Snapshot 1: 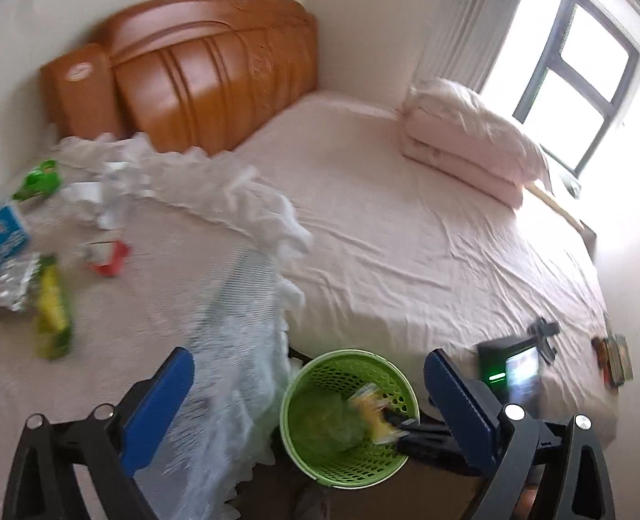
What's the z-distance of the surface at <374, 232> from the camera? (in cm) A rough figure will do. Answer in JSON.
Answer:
{"result_cm": 80}
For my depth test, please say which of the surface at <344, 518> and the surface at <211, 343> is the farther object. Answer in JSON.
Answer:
{"result": "surface at <344, 518>"}
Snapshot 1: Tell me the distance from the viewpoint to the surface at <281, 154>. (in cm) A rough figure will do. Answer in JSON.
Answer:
{"result_cm": 97}
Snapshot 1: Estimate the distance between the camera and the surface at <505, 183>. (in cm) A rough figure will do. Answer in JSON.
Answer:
{"result_cm": 106}
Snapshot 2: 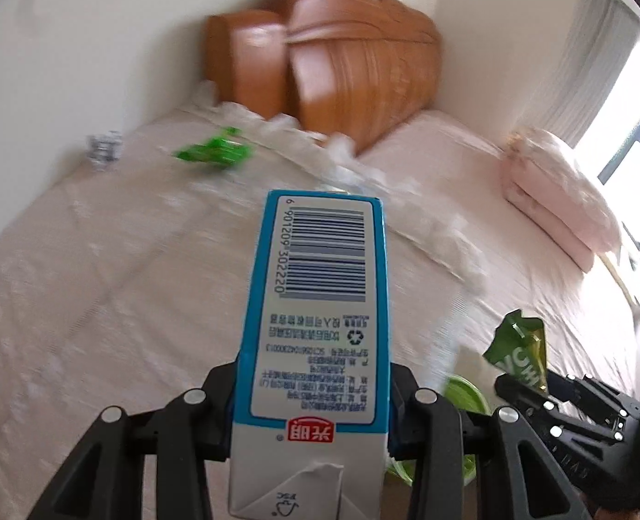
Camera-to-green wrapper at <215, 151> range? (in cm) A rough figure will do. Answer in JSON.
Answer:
{"result_cm": 32}
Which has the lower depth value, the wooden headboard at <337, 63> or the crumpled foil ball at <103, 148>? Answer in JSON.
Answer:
{"result": "crumpled foil ball"}
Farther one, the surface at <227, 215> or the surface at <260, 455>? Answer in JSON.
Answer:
{"result": "surface at <227, 215>"}
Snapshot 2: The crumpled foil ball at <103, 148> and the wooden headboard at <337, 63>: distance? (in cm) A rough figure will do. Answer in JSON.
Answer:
{"result_cm": 56}
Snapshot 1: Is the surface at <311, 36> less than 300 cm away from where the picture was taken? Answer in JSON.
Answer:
{"result": true}
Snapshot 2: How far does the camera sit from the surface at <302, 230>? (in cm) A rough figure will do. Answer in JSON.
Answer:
{"result_cm": 9}
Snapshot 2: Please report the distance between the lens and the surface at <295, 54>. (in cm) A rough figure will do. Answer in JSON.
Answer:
{"result_cm": 49}
